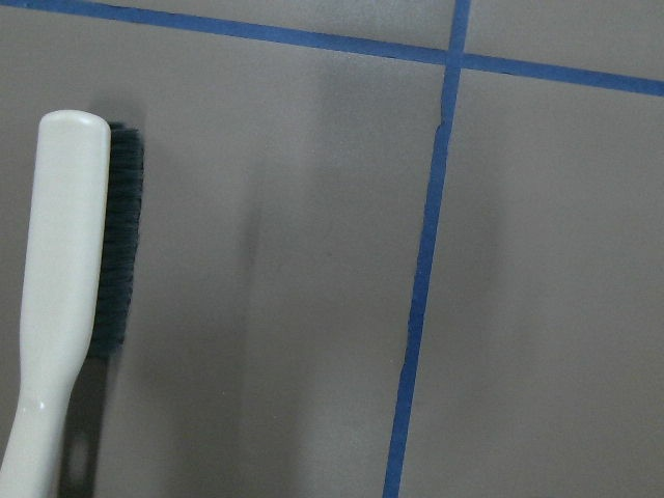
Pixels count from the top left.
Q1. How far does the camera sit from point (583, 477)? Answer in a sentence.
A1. Measured from the camera, point (583, 477) is 30.9 cm away.

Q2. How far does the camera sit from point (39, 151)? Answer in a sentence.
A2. Measured from the camera, point (39, 151) is 28.6 cm away.

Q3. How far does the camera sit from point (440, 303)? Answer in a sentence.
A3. Measured from the camera, point (440, 303) is 31.3 cm away.

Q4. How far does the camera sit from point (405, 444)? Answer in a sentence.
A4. Measured from the camera, point (405, 444) is 31.2 cm away.

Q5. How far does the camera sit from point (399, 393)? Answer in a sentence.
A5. Measured from the camera, point (399, 393) is 31.3 cm away.

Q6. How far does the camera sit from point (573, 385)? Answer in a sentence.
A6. Measured from the camera, point (573, 385) is 31.1 cm away.

